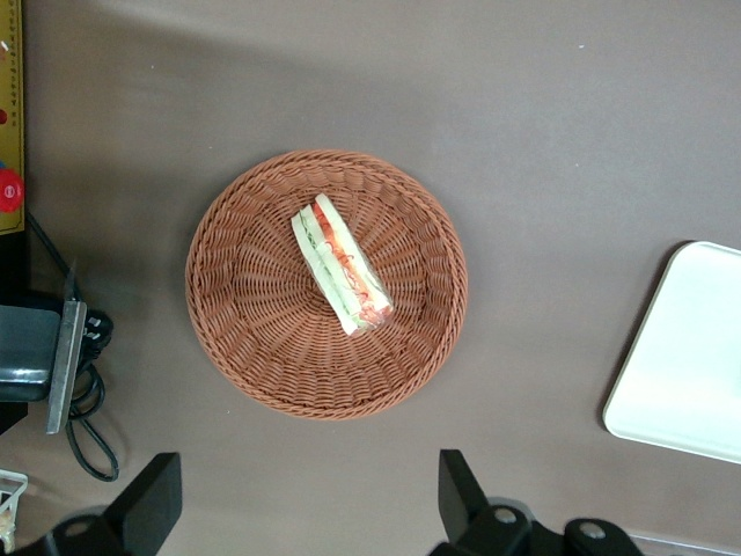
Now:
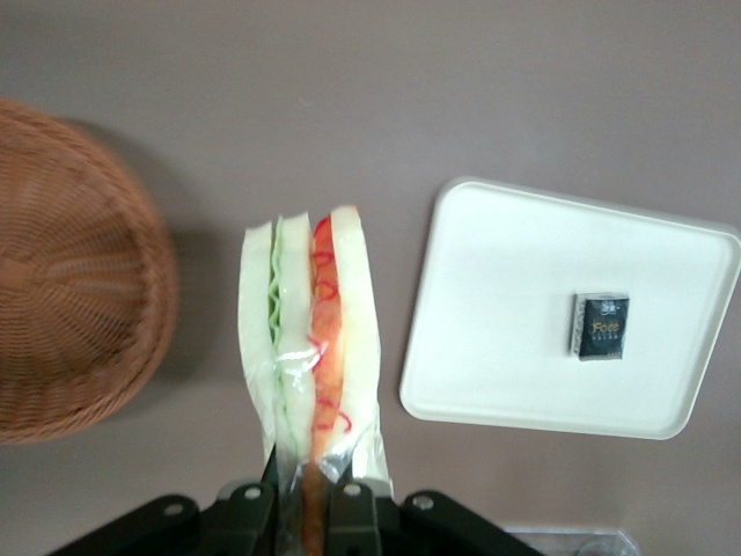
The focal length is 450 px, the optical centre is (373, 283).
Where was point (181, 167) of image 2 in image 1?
[465, 209]
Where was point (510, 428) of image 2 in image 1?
[687, 455]
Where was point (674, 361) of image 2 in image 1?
out of view
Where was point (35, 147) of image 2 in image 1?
[369, 188]
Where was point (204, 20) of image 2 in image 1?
[509, 90]
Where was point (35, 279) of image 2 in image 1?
hidden
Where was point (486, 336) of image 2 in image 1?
[685, 374]
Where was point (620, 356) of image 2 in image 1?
out of view
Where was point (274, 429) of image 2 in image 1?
moved
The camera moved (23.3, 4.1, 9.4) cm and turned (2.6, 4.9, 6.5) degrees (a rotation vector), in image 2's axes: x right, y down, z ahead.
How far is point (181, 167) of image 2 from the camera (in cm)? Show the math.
Match in image 1: (465, 209)
Lens distortion: small
Without the rotation = (465, 209) rotated by (-2.6, -4.9, -6.5) degrees = (417, 223)
Disparity in x = 417 - 181 = 236 px
Pixels from centre = 417 - 373 = 44 px
Depth = (focal length · move right - pixels from centre · move ahead) / disparity = (450 · 23.3 - 44 · 9.4) / 236 = (10485 - 413.6) / 236 = 10071.4 / 236 = 42.7 cm
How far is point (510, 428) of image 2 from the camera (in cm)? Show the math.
Match in image 1: (687, 455)
Lens distortion: small
Without the rotation = (687, 455) rotated by (-2.6, -4.9, -6.5) degrees = (655, 435)
Disparity in x = 655 - 510 = 145 px
Pixels from centre = 655 - 373 = 282 px
Depth = (focal length · move right - pixels from centre · move ahead) / disparity = (450 · 23.3 - 282 · 9.4) / 145 = (10485 - 2650.8) / 145 = 7834.2 / 145 = 54.0 cm
